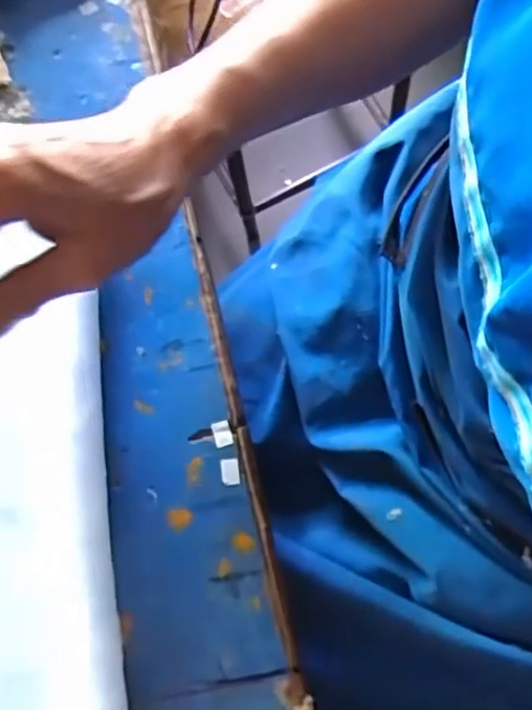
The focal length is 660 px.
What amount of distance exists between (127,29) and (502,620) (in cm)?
37.8

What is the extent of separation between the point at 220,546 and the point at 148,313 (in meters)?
0.121

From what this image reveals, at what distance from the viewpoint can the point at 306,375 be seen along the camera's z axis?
0.390 metres

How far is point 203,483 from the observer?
32.0 cm

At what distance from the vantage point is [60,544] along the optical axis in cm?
30.5

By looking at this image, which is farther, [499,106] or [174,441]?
[174,441]

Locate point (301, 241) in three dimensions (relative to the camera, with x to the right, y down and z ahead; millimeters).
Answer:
(22, -70, 410)

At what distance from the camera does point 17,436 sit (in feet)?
1.037

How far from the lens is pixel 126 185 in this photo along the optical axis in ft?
0.834

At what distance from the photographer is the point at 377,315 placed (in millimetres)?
385

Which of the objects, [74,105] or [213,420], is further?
[74,105]

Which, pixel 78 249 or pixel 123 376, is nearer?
pixel 78 249

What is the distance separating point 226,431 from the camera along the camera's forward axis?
1.067 ft

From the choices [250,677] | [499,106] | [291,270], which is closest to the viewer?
[499,106]

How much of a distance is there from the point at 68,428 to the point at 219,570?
0.096m

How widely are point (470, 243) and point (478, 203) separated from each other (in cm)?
1.8

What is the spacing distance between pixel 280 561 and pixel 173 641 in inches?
2.96

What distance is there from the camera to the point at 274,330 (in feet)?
1.353

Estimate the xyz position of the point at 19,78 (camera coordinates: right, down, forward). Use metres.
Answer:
(-0.135, -0.152, 0.375)

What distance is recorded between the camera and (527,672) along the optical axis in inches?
13.01

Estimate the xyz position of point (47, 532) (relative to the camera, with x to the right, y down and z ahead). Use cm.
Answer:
(-9.9, 8.1, 30.7)

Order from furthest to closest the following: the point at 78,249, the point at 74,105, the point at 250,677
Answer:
1. the point at 74,105
2. the point at 250,677
3. the point at 78,249

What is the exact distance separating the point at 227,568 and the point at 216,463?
4.9 cm
